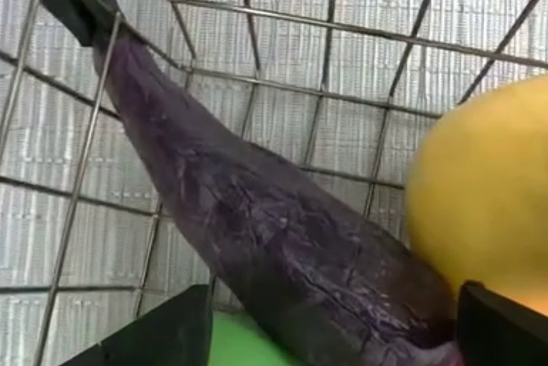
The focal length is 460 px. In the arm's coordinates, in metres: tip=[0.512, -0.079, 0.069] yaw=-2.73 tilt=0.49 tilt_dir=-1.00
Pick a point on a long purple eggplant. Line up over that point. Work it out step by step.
Long purple eggplant: pixel (342, 296)
Where the gripper would land: (345, 308)
Gap right in the image ≈ -0.001 m
Gap up in the image ≈ 0.003 m
Image right, in the arm's axes = (cos(yaw), sin(yaw)) = (cos(-2.73), sin(-2.73)) = (-0.916, -0.400)
Image up, in the arm's axes = (-sin(yaw), cos(yaw)) = (0.400, -0.916)
Move = gap right · image right + gap up · image up = -0.001 · (-0.916, -0.400) + 0.003 · (0.400, -0.916) = (0.002, -0.002) m
Goal = tip + move = (0.512, -0.079) + (0.002, -0.002) = (0.514, -0.081) m
Length of the move = √(0.002² + (-0.002)²) = 0.003 m
Lined up before moving (within 0.02 m)? 0.003 < 0.02, so yes
